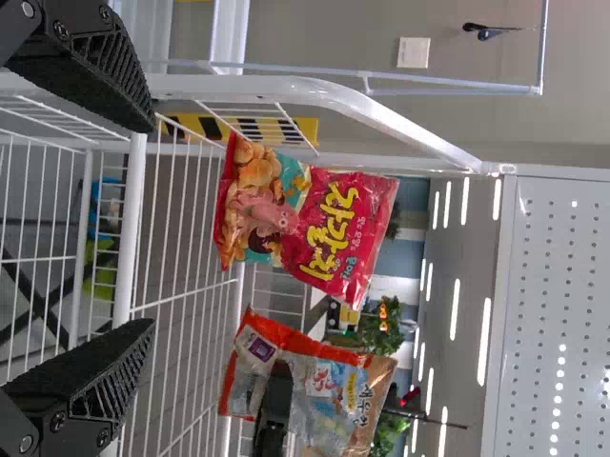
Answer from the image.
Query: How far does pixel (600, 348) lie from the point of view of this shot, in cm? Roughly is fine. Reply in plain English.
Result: The estimated depth of pixel (600, 348) from the camera is 45 centimeters.
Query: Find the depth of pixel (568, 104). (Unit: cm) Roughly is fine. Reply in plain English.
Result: Pixel (568, 104) is at a depth of 135 centimeters.
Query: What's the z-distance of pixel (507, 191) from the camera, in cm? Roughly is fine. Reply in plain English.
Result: The distance from the camera to pixel (507, 191) is 47 centimeters.
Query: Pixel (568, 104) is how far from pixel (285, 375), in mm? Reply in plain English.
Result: Measured in 3D, the distance from pixel (285, 375) to pixel (568, 104) is 1514 millimeters.
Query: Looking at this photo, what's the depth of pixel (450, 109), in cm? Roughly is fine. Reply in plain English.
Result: Pixel (450, 109) appears at a camera distance of 144 centimeters.
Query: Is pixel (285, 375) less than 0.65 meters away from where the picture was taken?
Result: yes
